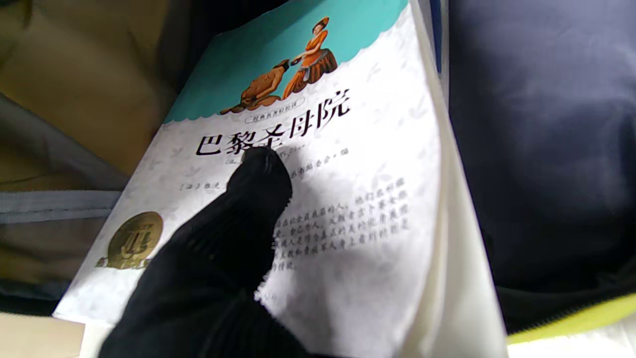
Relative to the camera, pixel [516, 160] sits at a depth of 14.4cm.
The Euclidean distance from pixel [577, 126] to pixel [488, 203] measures 5.3cm.
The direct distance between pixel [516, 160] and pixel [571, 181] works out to 2.5cm.
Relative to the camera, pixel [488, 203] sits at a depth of 15.0cm.
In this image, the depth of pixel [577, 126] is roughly 12.7cm.
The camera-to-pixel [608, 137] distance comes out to 11.9cm.
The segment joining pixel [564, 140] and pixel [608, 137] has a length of 1.5cm.
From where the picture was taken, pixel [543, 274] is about 12.9cm away.
